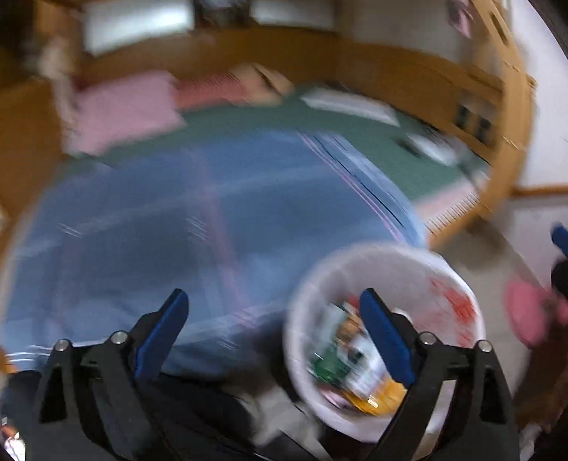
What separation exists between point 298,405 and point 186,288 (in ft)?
1.395

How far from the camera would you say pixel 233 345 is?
0.316m

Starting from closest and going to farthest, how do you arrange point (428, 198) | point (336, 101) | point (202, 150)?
1. point (428, 198)
2. point (202, 150)
3. point (336, 101)

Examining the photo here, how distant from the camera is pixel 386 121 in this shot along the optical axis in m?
0.997

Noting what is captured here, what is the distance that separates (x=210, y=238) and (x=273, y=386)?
408 mm

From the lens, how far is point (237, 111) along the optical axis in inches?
38.87

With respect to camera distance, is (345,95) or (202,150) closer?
(202,150)

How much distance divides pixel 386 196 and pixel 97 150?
1089mm

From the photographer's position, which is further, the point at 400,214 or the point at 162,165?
the point at 162,165

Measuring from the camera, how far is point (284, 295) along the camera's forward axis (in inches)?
13.24

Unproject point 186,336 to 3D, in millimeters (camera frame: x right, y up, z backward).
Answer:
(-141, -156, -286)

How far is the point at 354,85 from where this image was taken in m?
1.479

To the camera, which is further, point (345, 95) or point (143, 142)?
point (345, 95)

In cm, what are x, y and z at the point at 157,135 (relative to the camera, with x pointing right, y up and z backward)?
(-53.0, 40.1, -79.9)

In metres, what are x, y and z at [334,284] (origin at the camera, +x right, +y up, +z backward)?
(0.077, -0.082, -0.336)

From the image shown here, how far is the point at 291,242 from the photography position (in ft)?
1.328

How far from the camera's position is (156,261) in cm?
36.1

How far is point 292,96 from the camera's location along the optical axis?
127.3 cm

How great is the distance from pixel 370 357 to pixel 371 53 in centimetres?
175.0

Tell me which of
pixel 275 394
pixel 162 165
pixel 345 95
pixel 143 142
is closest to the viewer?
pixel 275 394

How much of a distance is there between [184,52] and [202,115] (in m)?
0.610

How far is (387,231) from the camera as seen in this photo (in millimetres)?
435

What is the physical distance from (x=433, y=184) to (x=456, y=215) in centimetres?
12.2
